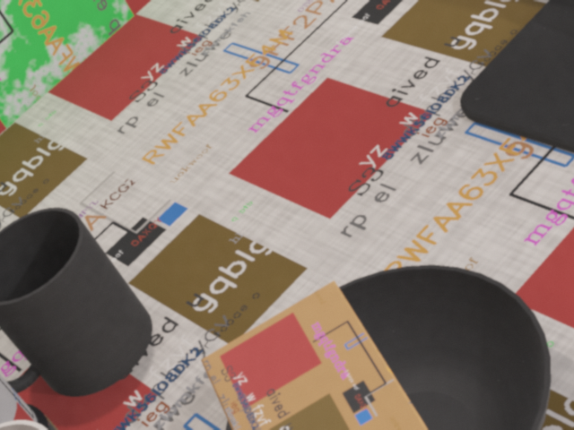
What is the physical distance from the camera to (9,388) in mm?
852

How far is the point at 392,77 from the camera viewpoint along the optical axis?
1049 mm

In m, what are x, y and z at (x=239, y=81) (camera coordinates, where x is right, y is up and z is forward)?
(-0.041, 0.116, 1.134)

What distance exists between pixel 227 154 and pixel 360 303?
281 millimetres

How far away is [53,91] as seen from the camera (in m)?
1.251

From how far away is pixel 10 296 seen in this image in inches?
37.19

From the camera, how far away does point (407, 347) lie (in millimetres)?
818

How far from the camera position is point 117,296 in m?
0.913

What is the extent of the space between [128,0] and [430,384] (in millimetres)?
621

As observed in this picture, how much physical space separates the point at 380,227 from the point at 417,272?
0.127 metres

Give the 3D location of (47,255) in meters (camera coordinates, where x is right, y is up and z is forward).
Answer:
(-0.174, -0.030, 0.955)

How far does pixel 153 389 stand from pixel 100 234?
19.3 cm

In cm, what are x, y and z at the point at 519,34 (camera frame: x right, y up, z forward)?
(17.8, 13.8, 100.4)

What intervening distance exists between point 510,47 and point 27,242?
0.390 meters

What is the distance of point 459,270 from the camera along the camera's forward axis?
0.789 meters

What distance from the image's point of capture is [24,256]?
0.948 metres

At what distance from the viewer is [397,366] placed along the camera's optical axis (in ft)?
2.684

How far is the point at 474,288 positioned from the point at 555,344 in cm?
6.1
